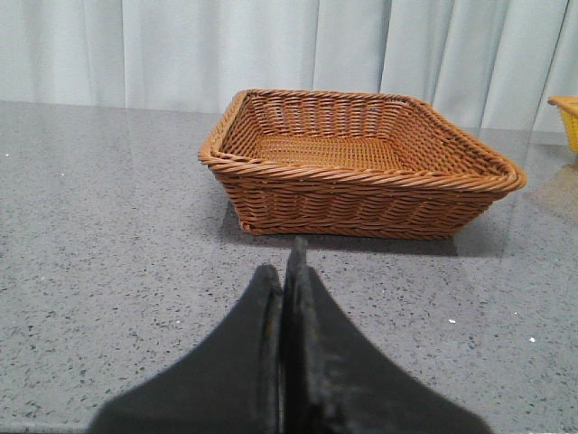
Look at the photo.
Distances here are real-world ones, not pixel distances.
Query: So how far is pixel (182,366) from pixel (254,279)?
Result: 4.0cm
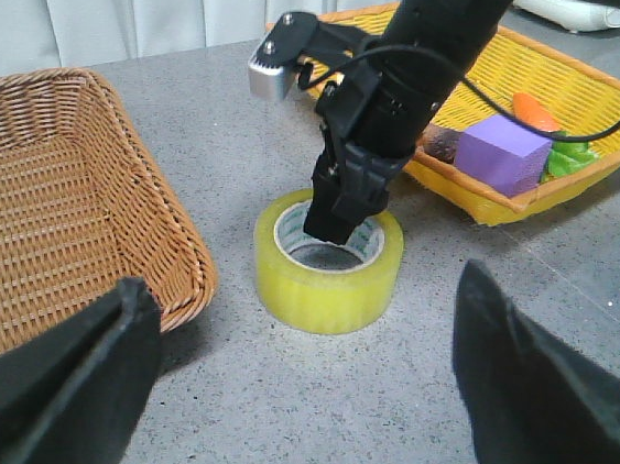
Query: So how far is the purple block at (501,153) from pixel (619,205)?
Result: 16.5cm
